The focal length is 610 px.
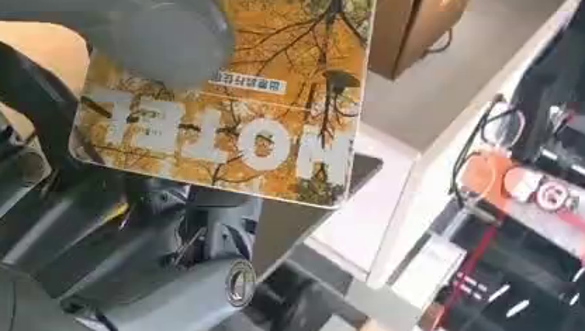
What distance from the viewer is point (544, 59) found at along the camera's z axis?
0.878 m

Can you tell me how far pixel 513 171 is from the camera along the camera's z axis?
0.817 meters

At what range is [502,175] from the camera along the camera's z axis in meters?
0.813

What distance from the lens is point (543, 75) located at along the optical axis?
851mm

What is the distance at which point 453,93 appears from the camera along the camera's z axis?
1.072 m

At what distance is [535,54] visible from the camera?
866 mm

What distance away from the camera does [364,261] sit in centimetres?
73.4

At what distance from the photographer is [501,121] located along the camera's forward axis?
78.0cm

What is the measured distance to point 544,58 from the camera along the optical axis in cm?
88.2
